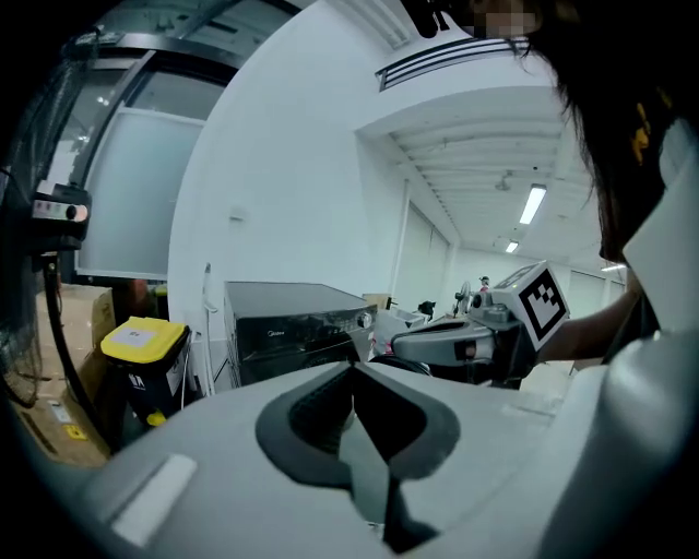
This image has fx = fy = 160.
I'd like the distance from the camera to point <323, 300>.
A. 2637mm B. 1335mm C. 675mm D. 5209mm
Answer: C. 675mm
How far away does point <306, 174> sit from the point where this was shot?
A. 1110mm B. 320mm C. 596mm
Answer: A. 1110mm
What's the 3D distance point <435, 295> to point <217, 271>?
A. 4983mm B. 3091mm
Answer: A. 4983mm
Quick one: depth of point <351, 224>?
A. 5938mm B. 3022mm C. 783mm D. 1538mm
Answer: D. 1538mm
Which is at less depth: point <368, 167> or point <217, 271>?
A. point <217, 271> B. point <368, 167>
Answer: A. point <217, 271>
